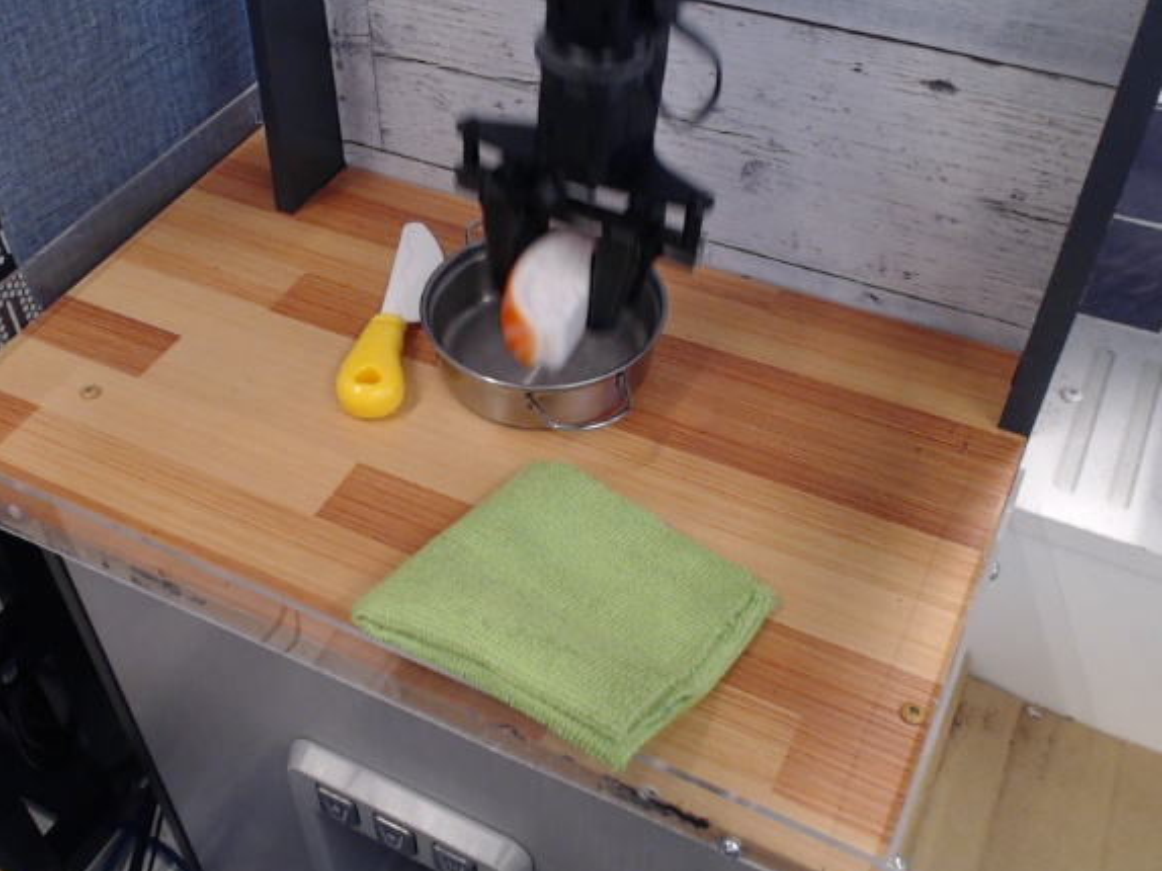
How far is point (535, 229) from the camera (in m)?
0.488
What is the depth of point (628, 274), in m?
0.450
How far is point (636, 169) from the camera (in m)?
0.444
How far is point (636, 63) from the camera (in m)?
0.406
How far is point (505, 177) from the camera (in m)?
0.459
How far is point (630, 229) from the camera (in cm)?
44.2
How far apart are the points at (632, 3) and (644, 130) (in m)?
0.068
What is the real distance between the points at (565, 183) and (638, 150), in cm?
3.3
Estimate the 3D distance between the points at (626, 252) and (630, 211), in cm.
1.5
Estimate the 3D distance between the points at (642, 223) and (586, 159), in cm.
3.2
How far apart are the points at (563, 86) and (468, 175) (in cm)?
6.7
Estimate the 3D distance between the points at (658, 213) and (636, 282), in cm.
3.8
